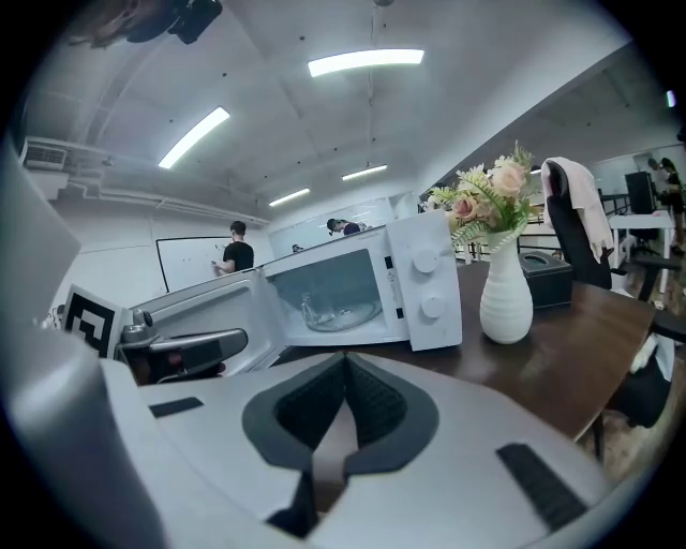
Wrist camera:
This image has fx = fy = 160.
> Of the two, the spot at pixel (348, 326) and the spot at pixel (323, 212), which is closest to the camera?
The spot at pixel (348, 326)
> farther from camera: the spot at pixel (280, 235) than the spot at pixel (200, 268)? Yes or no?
Yes
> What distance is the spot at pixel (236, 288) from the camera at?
13.0 inches
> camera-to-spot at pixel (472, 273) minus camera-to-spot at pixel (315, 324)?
5.8 inches
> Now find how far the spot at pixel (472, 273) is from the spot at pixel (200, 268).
101.8 inches
